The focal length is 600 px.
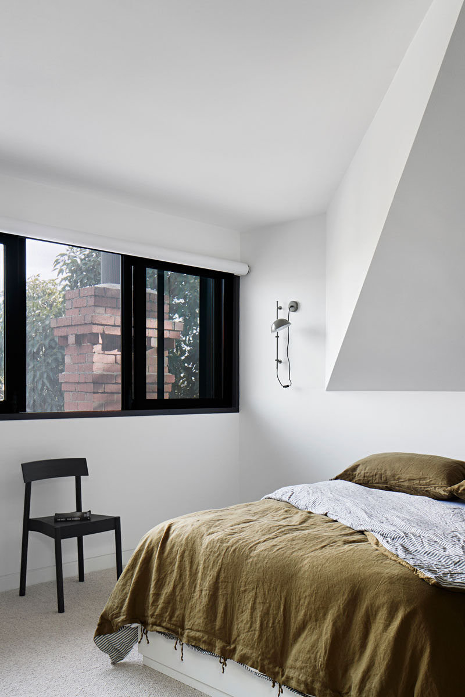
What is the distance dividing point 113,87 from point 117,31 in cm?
40

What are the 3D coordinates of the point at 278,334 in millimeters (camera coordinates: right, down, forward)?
(342, -102, 4465)

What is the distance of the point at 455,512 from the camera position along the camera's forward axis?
104 inches

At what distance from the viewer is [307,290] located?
4.31 meters

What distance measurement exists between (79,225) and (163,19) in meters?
1.91

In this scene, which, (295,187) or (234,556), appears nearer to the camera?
(234,556)

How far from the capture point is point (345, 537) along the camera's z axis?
2.24m

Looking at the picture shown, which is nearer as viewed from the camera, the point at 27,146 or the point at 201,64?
the point at 201,64

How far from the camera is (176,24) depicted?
2.09m

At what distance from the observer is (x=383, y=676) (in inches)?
65.8

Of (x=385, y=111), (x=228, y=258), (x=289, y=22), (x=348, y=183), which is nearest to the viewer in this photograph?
(x=289, y=22)

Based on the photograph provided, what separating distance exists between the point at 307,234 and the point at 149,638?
9.53 ft

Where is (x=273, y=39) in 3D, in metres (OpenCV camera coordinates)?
(0.15, -1.13, 2.18)

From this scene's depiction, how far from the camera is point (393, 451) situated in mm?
3756

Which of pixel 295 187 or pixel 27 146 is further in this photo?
pixel 295 187

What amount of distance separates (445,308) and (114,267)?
216 cm

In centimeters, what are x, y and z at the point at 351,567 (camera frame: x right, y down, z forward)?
(39, 71, 194)

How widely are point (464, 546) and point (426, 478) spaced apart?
96 centimetres

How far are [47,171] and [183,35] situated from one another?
156 cm

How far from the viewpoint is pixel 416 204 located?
2.71 meters

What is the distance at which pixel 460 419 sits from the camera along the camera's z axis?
3471mm

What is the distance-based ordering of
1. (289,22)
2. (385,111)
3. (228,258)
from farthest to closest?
(228,258) → (385,111) → (289,22)

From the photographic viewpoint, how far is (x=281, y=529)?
239 centimetres
